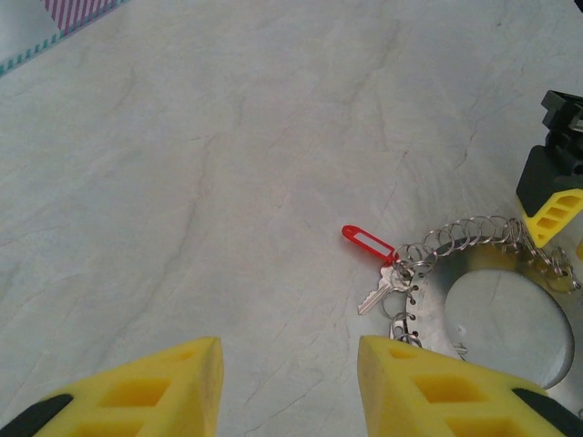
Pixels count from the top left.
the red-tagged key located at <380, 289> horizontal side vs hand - Right
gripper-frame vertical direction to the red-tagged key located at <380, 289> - Down
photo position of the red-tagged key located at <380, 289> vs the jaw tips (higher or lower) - Higher
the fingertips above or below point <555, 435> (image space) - Above
